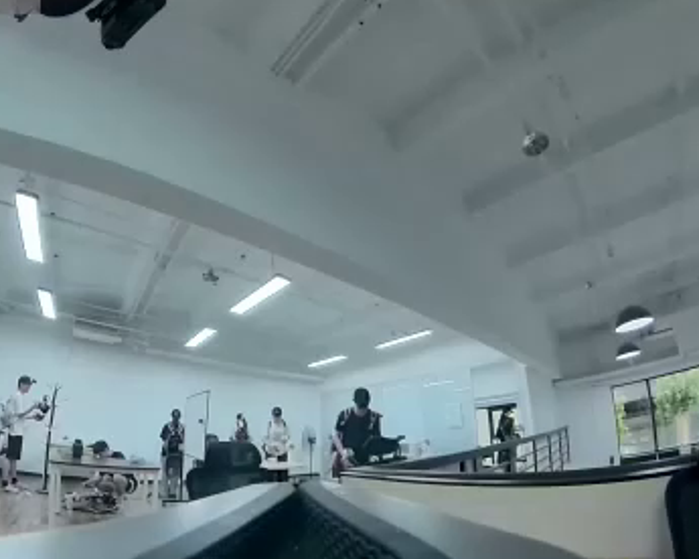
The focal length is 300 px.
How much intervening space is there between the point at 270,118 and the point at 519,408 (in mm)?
5311

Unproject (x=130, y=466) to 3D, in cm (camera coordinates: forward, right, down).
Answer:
(257.2, -252.0, 212.9)

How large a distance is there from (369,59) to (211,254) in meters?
2.976

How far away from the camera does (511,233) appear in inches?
155.88

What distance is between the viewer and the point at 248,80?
5.717 ft

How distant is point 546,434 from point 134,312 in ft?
24.284

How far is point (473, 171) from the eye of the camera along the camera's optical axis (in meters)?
3.150

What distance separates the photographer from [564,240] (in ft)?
12.901

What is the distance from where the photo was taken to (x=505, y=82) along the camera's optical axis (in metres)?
2.246

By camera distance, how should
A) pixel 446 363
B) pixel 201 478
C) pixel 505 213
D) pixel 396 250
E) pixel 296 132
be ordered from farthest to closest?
pixel 446 363, pixel 505 213, pixel 396 250, pixel 296 132, pixel 201 478

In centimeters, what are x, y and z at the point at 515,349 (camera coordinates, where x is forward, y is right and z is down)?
(384.8, 223.0, 85.9)

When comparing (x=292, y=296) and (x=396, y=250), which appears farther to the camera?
(x=292, y=296)

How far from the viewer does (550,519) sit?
2.348ft

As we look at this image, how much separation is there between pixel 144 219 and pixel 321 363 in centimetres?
395.2

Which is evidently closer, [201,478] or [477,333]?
[201,478]

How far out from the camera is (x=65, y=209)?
254.5cm

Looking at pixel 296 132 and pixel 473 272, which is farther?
pixel 473 272

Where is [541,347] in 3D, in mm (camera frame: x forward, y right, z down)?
(4926, 3371, 1062)

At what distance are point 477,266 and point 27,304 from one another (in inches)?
276.03

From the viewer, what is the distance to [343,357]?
18.855 feet

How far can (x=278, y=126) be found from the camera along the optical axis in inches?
70.28

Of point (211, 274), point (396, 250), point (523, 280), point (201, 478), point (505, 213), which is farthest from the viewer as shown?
point (523, 280)

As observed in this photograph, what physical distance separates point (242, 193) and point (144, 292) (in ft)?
13.123
